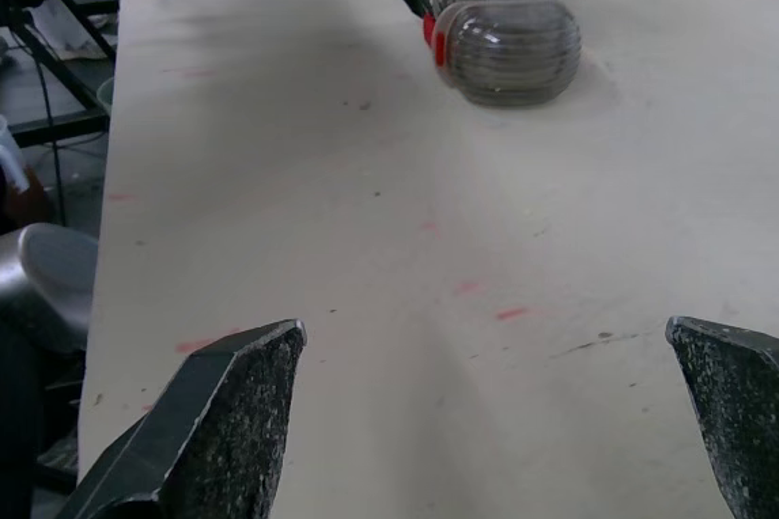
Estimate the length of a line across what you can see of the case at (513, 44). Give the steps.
Actual size ≈ 7.8 cm
Edge pixels: (428, 44), (581, 44)
Size in pixels = 581 - 428 = 153 px
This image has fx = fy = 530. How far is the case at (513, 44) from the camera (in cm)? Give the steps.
Distance from the camera = focal length * actual size / size in pixels = 530 * 7.8 / 153 = 27.0 cm
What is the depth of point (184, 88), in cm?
29.0
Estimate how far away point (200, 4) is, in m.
0.377
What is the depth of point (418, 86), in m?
0.295
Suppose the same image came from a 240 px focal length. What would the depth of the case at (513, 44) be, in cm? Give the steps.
Distance from the camera = focal length * actual size / size in pixels = 240 * 7.8 / 153 = 12.2 cm
